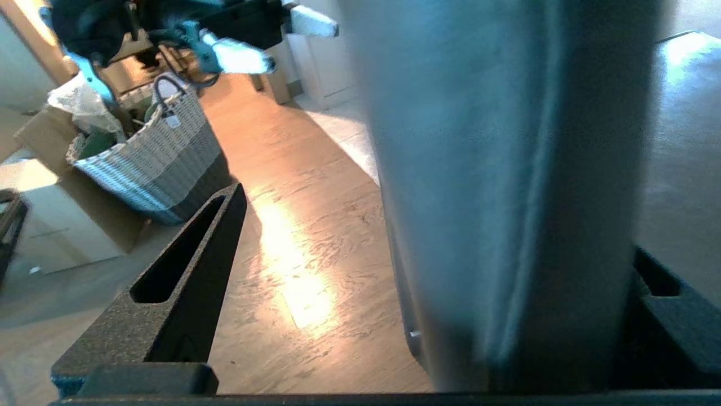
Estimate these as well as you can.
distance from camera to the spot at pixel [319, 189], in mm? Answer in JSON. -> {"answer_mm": 1267}
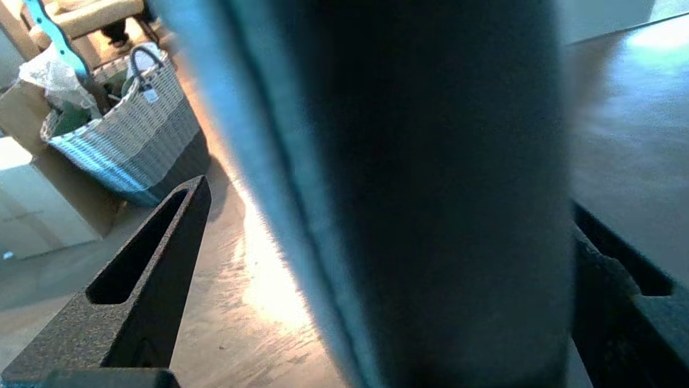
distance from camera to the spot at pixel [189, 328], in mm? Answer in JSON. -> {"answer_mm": 891}
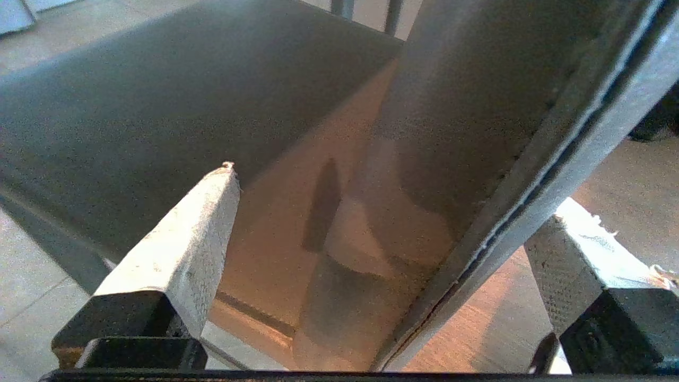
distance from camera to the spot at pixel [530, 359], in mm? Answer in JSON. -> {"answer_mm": 769}
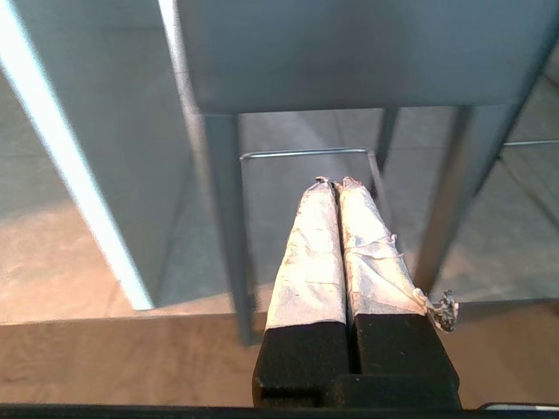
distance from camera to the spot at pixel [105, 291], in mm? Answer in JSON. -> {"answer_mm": 870}
